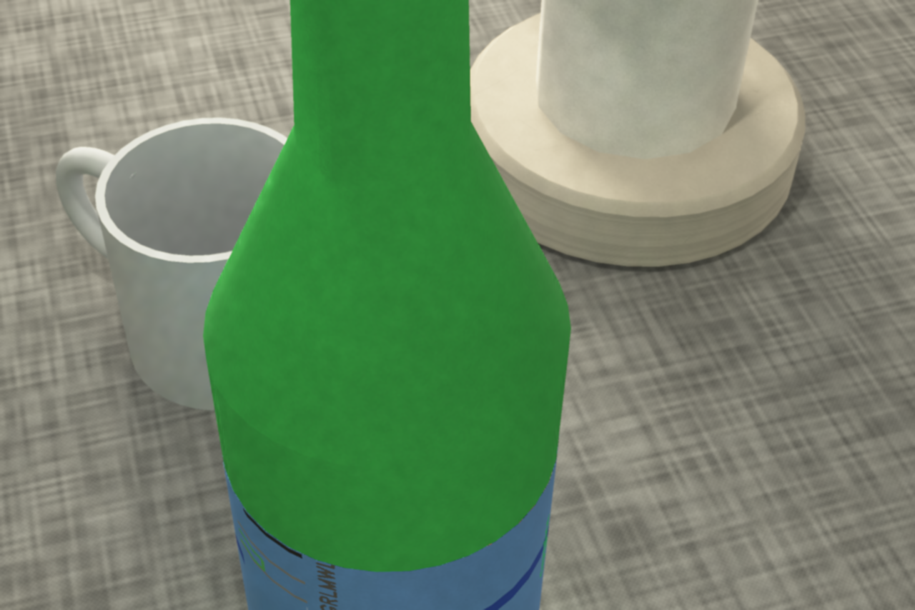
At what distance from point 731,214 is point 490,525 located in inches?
11.46

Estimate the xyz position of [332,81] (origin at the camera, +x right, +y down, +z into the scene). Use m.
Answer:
(-0.021, -0.037, 0.230)

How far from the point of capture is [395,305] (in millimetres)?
253

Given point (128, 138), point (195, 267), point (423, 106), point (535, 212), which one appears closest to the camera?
point (423, 106)

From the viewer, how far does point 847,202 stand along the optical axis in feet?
1.954

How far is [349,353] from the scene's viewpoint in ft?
0.842

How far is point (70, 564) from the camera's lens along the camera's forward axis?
18.35 inches

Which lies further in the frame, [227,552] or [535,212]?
[535,212]

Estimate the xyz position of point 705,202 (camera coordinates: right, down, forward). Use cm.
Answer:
(9.6, -4.0, 54.4)

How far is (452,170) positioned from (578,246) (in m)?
0.316

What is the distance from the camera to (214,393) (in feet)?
0.936

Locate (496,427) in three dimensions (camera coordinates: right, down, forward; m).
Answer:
(0.007, 0.024, 0.270)

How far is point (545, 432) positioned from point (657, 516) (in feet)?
0.680

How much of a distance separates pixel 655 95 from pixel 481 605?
0.276m

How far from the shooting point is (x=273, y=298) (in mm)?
261

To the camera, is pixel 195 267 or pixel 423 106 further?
pixel 195 267

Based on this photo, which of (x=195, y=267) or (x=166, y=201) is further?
(x=166, y=201)

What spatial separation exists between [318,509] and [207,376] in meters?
0.227

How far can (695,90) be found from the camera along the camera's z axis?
0.539 meters

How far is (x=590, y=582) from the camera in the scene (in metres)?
0.465

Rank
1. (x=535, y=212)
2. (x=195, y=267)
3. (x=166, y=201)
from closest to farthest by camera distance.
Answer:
(x=195, y=267) < (x=166, y=201) < (x=535, y=212)

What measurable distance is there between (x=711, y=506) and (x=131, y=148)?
0.238 meters

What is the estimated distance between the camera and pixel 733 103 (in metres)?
0.573
